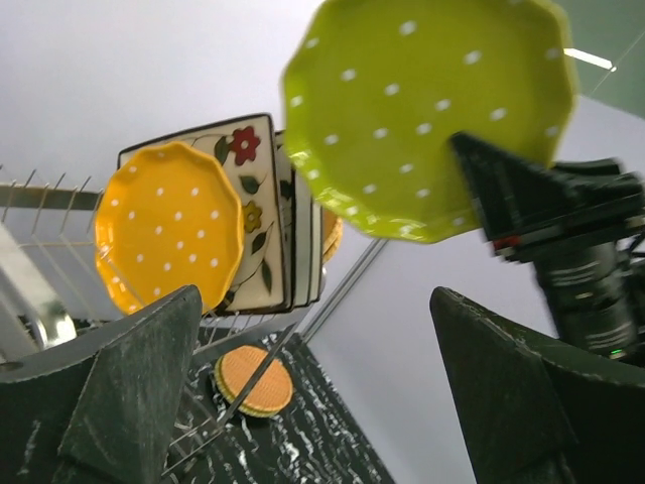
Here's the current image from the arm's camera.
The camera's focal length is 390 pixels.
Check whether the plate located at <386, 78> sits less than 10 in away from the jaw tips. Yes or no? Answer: Yes
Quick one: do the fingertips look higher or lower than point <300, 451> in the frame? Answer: Higher
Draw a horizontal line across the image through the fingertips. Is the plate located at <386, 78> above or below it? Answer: Above
